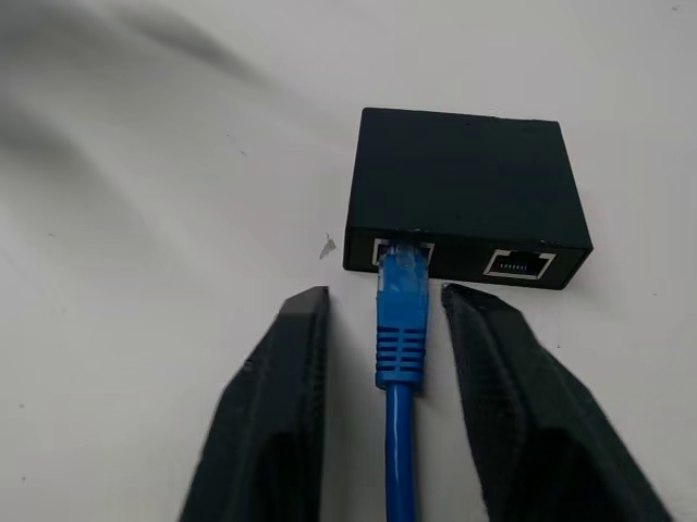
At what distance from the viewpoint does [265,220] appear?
12.1cm

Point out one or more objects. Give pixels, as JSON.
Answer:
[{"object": "blue Ethernet cable", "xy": [401, 326]}]

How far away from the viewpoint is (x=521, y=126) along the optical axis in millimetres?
119

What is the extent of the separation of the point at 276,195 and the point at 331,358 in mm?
53

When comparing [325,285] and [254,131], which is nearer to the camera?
[325,285]

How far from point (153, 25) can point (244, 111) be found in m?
0.072

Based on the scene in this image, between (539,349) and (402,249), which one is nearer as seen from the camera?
(539,349)

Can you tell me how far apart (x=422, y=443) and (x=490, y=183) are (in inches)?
2.49

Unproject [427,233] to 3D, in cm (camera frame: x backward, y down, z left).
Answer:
(-9.8, -0.6, -1.9)

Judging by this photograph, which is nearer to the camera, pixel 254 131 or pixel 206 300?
pixel 206 300

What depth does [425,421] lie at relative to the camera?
91 millimetres

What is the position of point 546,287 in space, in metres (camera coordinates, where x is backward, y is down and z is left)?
(-0.108, 0.007, -0.052)

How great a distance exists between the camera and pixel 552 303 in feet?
0.350

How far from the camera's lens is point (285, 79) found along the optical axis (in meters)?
0.158

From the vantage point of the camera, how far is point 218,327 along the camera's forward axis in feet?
0.335

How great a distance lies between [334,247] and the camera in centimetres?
11.6

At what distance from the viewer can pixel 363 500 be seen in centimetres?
8.3

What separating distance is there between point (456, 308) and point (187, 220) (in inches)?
3.04
